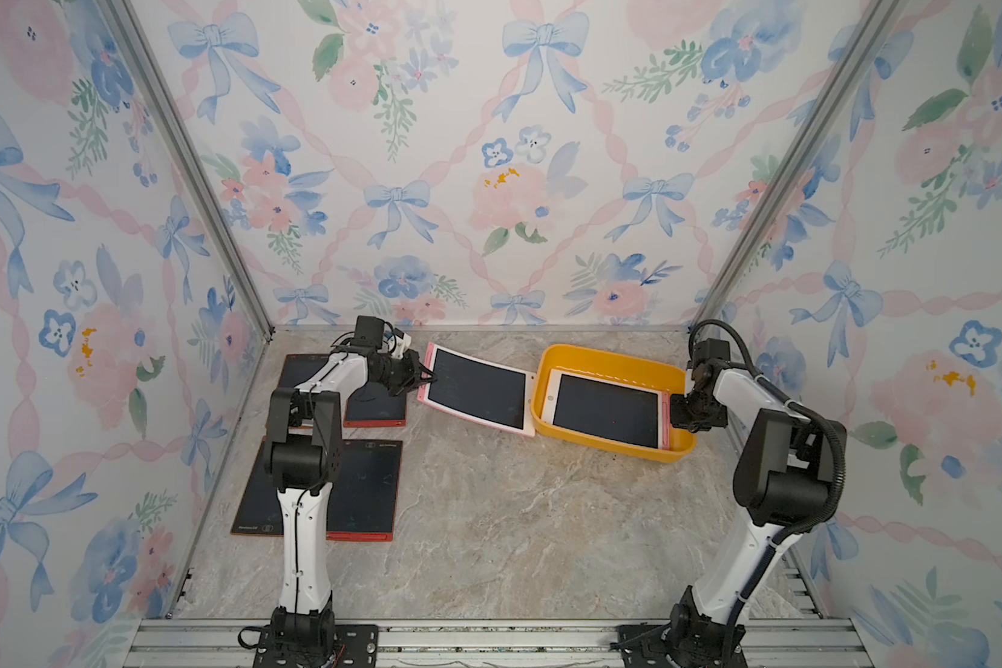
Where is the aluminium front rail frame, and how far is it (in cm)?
(423, 667), 74.2 cm
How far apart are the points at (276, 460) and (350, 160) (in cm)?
63.5
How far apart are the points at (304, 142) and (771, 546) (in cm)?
101.4
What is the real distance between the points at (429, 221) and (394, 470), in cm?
56.0
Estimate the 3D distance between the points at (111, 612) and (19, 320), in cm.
47.2
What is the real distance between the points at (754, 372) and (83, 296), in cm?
100.4
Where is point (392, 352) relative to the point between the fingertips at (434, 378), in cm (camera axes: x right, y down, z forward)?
-8.4, -5.5, -8.4
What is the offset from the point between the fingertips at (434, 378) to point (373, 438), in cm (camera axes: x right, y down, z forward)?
-13.8, 13.6, -2.0
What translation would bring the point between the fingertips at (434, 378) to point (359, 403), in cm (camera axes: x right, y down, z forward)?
-18.1, 6.1, 4.2
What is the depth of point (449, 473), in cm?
96.4
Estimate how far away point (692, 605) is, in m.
0.67
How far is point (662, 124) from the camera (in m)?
0.87
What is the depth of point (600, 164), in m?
0.93
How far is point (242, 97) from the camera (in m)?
0.82
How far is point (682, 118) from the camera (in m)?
0.86
